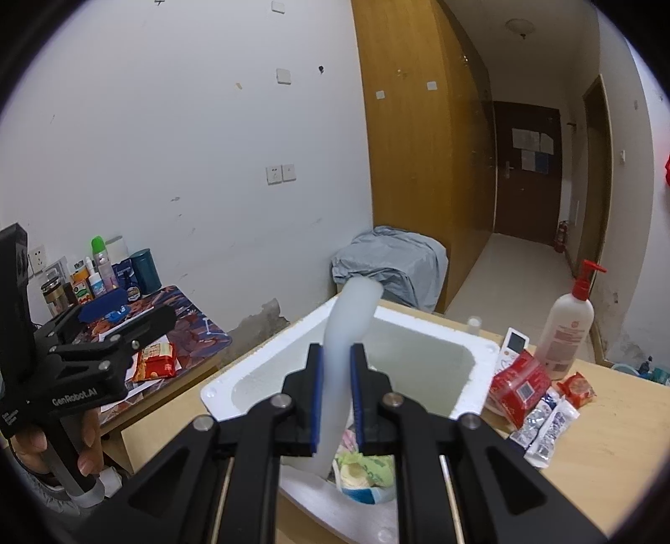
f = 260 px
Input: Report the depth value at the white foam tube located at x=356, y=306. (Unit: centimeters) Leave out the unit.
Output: 13.5
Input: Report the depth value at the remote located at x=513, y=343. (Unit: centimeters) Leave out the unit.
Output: 35.7
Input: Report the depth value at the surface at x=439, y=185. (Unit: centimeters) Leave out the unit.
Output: 138.0
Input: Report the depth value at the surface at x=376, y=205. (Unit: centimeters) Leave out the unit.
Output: 174.4
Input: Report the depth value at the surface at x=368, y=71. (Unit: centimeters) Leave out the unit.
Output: 127.1
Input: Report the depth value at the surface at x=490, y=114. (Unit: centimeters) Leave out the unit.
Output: 230.4
